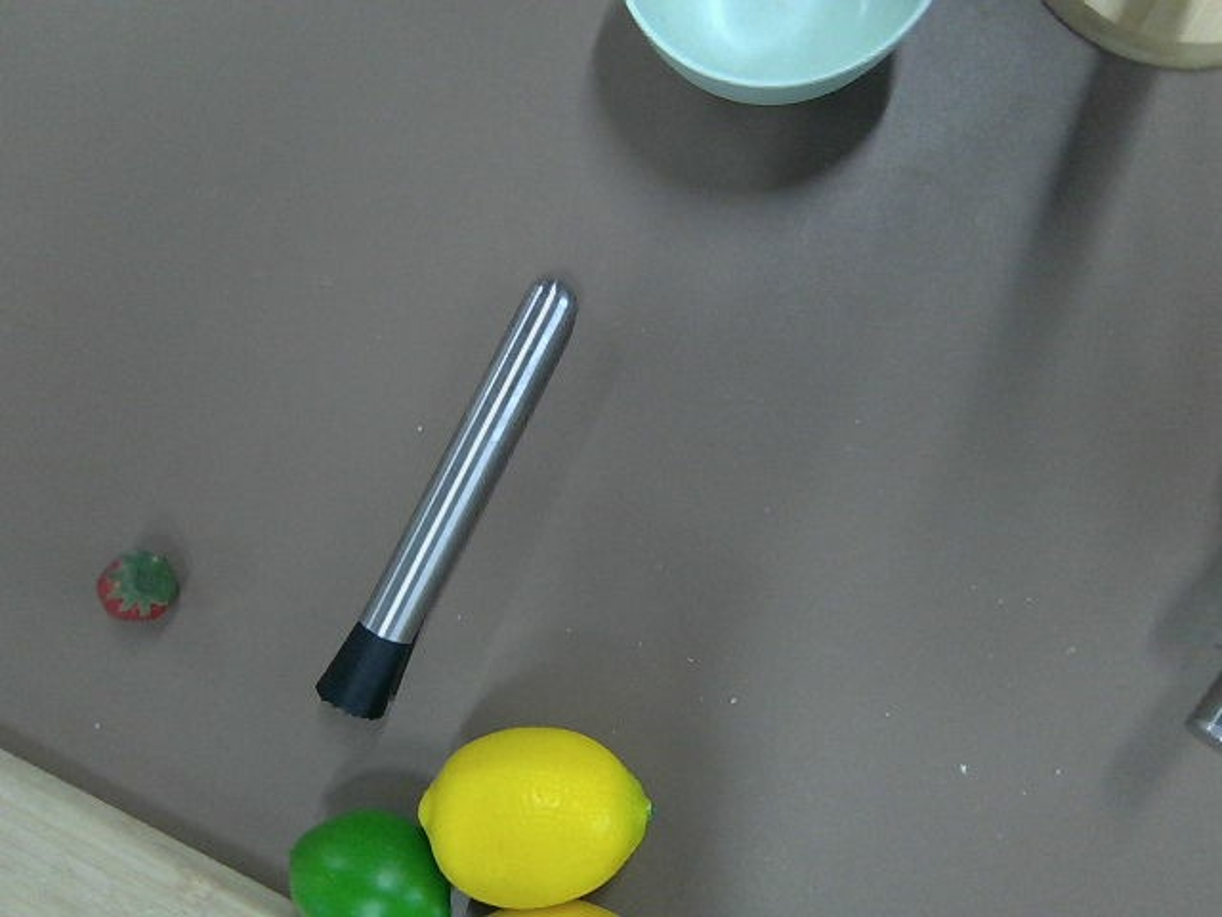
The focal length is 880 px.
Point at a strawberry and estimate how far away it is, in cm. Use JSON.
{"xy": [138, 585], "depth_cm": 39.6}
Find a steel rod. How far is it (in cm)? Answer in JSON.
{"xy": [451, 501], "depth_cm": 38.3}
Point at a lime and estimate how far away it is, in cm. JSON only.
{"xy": [373, 864], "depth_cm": 35.2}
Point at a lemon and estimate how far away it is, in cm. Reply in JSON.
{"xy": [535, 818], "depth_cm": 33.1}
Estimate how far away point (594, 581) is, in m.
0.391
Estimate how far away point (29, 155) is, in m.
0.448
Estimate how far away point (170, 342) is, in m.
0.428
